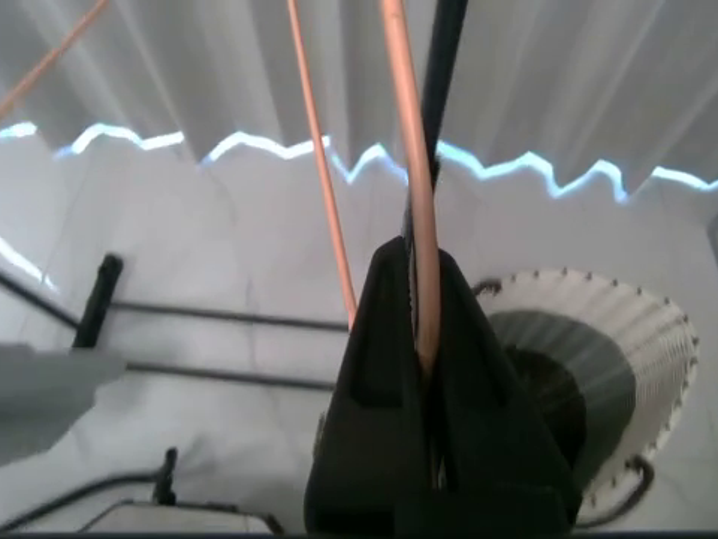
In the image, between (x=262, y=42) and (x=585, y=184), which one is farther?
(x=585, y=184)

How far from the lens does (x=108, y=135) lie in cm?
141.3

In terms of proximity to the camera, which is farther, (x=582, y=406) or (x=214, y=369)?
(x=214, y=369)

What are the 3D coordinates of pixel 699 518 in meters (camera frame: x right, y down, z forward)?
(0.715, 0.524, 0.990)

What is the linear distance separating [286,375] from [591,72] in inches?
37.58

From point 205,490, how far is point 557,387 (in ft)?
2.510

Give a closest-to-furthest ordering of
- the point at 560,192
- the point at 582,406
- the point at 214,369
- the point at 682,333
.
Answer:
the point at 682,333, the point at 582,406, the point at 214,369, the point at 560,192

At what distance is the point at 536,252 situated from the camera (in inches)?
49.91

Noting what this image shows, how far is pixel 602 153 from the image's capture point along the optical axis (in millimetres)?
1260

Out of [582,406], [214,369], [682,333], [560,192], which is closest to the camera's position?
[682,333]

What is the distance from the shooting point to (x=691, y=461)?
1.037 metres

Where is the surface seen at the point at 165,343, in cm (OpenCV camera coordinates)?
(-46.1, 17.5, 115.2)

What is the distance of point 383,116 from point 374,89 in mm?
90

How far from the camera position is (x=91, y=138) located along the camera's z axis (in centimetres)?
140.9

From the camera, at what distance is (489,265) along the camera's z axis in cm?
125.0

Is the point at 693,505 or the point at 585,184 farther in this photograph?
the point at 585,184

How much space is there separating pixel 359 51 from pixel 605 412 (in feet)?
2.845

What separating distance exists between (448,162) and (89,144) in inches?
40.86

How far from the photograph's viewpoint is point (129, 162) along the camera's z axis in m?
1.374

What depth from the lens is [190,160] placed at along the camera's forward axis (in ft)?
4.526

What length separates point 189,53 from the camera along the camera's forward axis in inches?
43.85

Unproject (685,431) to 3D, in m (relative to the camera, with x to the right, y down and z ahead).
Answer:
(0.735, 0.366, 1.064)

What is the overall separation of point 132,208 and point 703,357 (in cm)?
150.7
